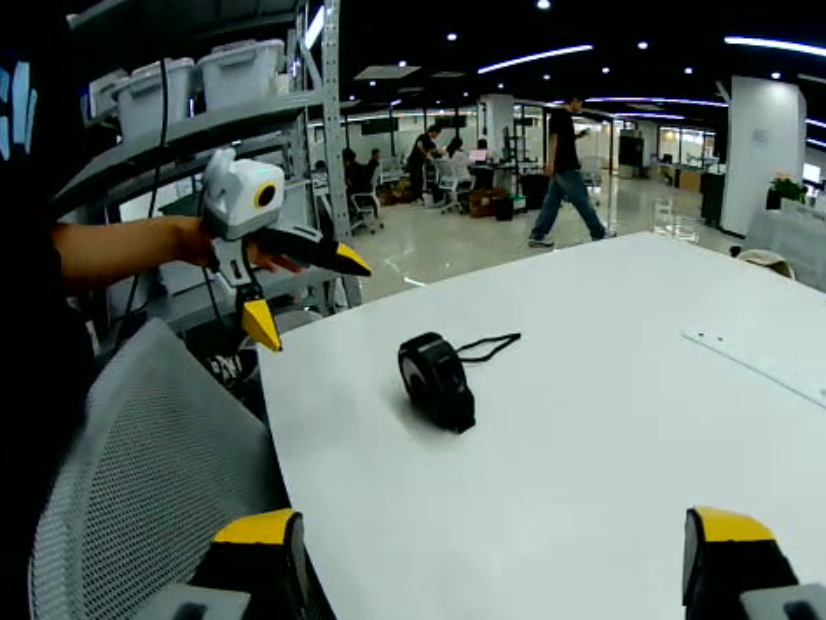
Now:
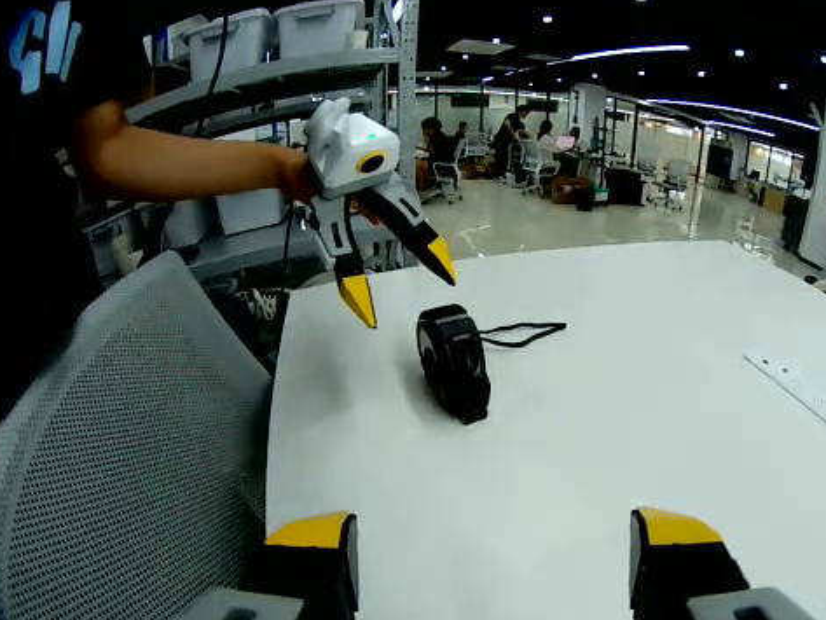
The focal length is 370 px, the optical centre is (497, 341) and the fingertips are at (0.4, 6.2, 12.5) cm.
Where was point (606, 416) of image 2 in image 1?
[576, 406]
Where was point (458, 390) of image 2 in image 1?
[448, 406]
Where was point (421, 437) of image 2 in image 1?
[418, 454]
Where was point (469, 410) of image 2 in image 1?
[462, 421]
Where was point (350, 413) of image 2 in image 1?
[349, 444]
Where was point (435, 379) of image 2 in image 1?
[424, 401]
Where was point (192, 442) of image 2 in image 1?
[218, 497]
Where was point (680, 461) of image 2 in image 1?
[647, 433]
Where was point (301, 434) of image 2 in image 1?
[313, 471]
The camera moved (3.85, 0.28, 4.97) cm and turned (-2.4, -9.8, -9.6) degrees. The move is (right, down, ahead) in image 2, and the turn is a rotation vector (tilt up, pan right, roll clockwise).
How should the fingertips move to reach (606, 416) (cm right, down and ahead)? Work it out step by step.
Same point in image 1: (576, 406)
Lens distortion: too large to triangulate
Depth ~ 33.8 cm
Right of the camera ~ 10.5 cm
Down from the camera ~ 7.2 cm
From the fingertips = (right, down, depth) - fingertips = (10.5, 7.2, 33.8) - (0.4, 6.2, 12.5) = (10.1, 1.0, 21.3) cm
Between the fingers? no
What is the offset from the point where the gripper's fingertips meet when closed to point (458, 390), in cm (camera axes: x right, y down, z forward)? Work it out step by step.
Same point in image 1: (448, 406)
Lens distortion: small
Corrected for the turn = (448, 406) rotated by (2.4, 9.8, 9.6) degrees = (503, 386)
Shift in x = 503 - 458 = 45 px
Pixels from centre = 503 - 497 = 6 px
Depth = (focal length * move right - pixels from centre * move ahead) / shift = (370 * 3.85 - 6 * 4.97) / 45 = (1424.5 - 29.82) / 45 = 1394.68 / 45 = 31.0 cm
Right of the camera = (x - centre x) * depth / focal length = (458 - 497) * 31.0 / 370 = -3.3 cm
Down from the camera = (y - centre y) * depth / focal length = (390 - 341) * 31.0 / 370 = 4.1 cm
From the fingertips = (right, down, depth) - fingertips = (-3.3, 4.1, 31.0) - (0.4, 6.2, 12.5) = (-3.7, -2.1, 18.5) cm
Between the fingers? no
